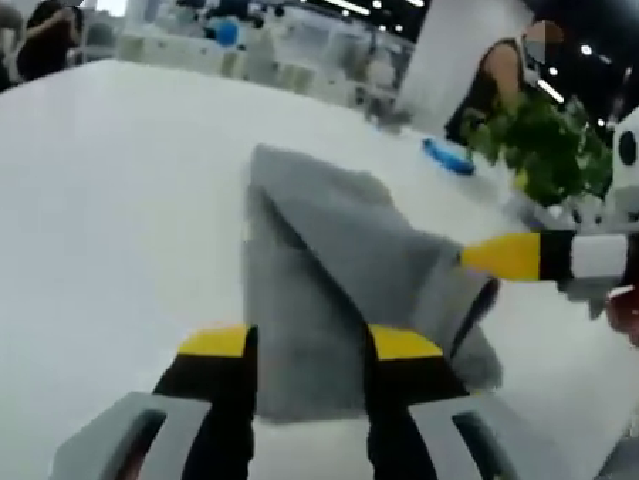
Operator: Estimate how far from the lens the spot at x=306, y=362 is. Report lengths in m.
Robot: approximately 0.18 m
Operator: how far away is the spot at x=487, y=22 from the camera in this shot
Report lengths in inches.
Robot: approximately 90 in
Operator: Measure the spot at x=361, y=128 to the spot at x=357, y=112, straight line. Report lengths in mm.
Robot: approximately 270 mm
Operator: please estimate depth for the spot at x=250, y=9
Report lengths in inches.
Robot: approximately 150 in
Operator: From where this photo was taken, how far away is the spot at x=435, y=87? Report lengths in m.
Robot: approximately 3.01 m
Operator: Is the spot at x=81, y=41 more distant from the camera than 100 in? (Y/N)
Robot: N
